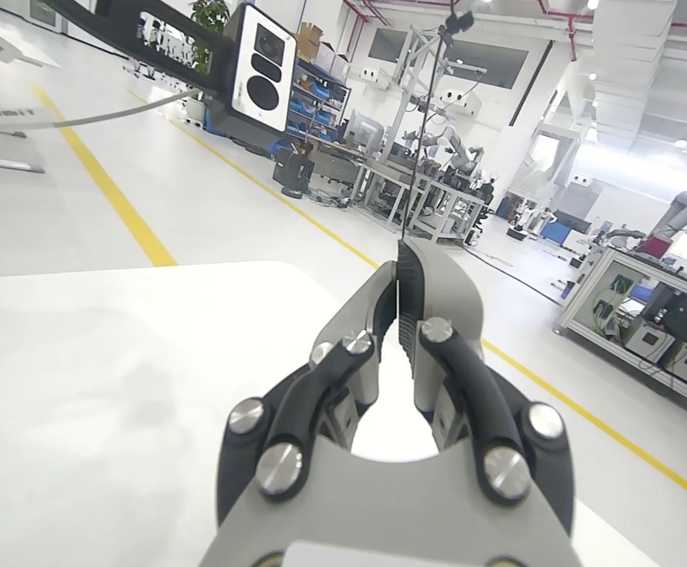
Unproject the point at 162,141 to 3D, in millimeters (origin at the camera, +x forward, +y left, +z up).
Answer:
(3745, 2026, 1665)

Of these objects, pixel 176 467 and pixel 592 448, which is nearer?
pixel 176 467

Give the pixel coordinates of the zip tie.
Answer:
[423,128]

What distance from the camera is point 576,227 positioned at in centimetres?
573.8

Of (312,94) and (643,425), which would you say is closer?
(643,425)

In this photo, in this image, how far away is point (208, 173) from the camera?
3.302m

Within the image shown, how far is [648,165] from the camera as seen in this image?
16.175 ft

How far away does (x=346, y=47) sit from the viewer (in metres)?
6.879

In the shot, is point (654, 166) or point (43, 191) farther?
point (654, 166)

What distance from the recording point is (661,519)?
1.153 m

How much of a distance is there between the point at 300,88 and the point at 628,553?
19.067ft

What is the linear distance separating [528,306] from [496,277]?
0.685 m

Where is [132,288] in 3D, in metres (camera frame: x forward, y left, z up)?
(0.425, 0.254, -0.003)

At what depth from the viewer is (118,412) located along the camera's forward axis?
290mm

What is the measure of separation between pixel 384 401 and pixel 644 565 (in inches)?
12.27

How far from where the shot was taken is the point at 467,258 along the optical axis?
3.959 meters

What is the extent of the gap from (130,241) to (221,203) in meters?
1.028

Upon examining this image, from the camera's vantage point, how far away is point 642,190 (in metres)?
5.043
